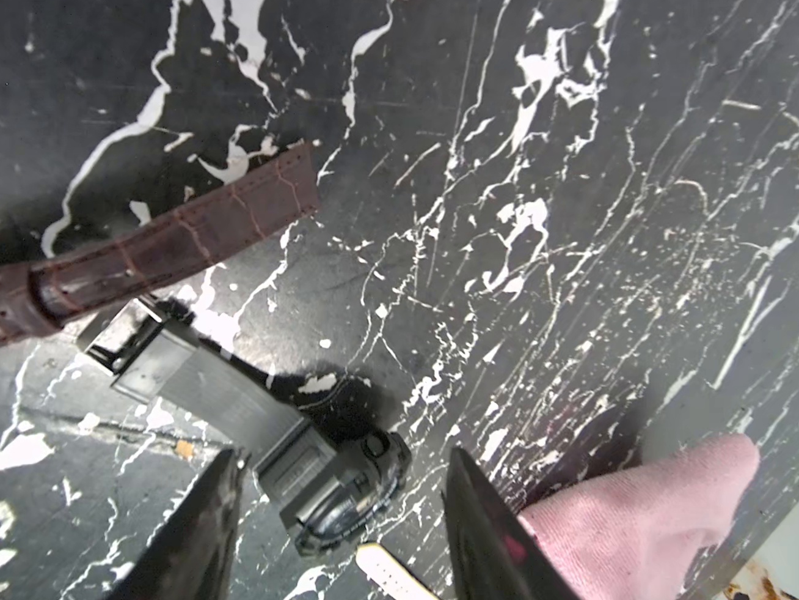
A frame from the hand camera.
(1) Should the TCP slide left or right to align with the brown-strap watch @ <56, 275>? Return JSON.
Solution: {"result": "left"}
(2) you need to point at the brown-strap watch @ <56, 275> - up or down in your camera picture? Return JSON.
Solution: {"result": "up"}
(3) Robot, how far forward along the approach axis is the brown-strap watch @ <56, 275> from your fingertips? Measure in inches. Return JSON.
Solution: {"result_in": 1.0}
